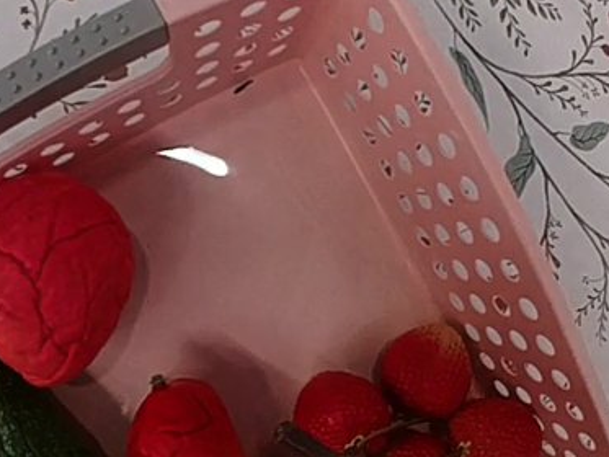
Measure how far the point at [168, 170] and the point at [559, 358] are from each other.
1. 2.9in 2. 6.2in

2

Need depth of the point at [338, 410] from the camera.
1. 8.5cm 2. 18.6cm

2

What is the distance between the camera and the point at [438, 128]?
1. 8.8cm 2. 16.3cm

2

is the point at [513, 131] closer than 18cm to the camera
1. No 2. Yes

1

